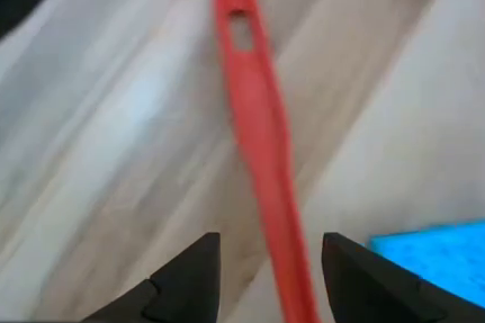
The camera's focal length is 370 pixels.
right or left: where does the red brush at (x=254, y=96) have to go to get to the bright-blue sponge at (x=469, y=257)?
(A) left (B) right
(B) right
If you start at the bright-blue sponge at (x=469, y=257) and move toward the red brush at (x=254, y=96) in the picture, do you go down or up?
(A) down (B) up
(B) up
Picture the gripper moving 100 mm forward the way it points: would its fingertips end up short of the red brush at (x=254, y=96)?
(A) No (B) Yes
(A) No
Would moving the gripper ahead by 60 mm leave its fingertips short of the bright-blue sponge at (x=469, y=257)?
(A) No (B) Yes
(A) No
